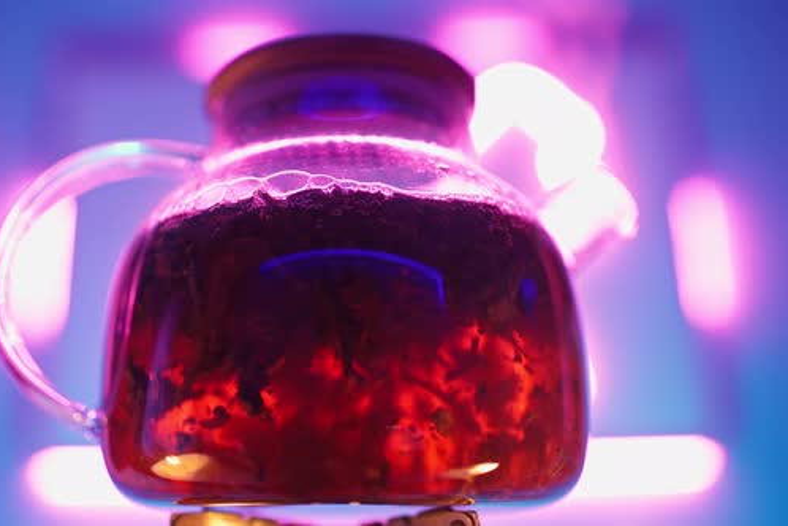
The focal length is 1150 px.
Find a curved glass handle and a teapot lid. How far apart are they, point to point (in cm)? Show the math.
Curved glass handle: at (30, 213), depth ≈ 35.9 cm
Teapot lid: at (344, 59), depth ≈ 33.6 cm
Offset in the image plane ≈ 10.7 cm
Depth offset = 35.9 - 33.6 = 2.3 cm
Straight-line distance = sqrt(offset in the image plane^2 + depth offset^2) = sqrt(10.7^2 + 2.3^2) = 10.9 cm
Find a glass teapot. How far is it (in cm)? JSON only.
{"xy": [325, 297], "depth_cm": 30.0}
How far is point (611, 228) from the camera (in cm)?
40.1
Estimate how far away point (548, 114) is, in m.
0.459
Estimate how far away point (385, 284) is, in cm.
30.1
